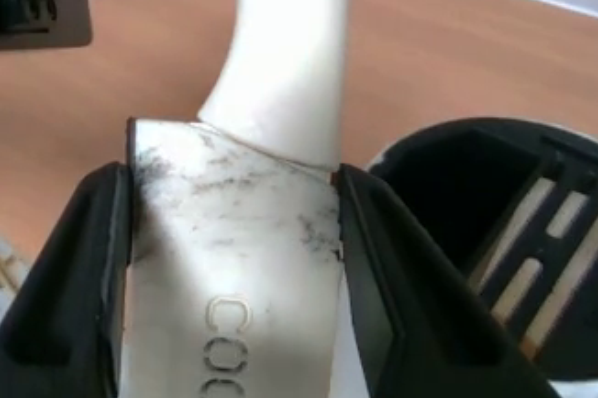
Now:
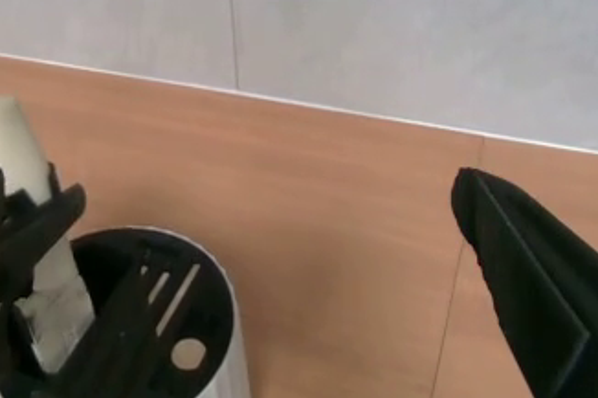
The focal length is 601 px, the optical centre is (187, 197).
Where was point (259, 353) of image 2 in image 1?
hidden
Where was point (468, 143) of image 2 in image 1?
out of view
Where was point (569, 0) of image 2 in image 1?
out of view
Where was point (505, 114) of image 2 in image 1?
out of view
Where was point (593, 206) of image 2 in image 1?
out of view
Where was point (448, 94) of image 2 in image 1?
out of view
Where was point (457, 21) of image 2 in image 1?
out of view
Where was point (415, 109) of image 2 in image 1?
out of view
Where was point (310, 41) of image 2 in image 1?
out of view
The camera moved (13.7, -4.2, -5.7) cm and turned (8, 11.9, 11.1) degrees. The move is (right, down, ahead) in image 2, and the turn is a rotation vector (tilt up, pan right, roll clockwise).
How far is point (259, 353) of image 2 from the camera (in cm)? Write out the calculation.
In image 1: hidden, so can't triangulate
Depth ≈ 54.8 cm
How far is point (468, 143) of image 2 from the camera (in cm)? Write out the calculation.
In image 1: out of view, so can't triangulate
Depth ≈ 71.6 cm
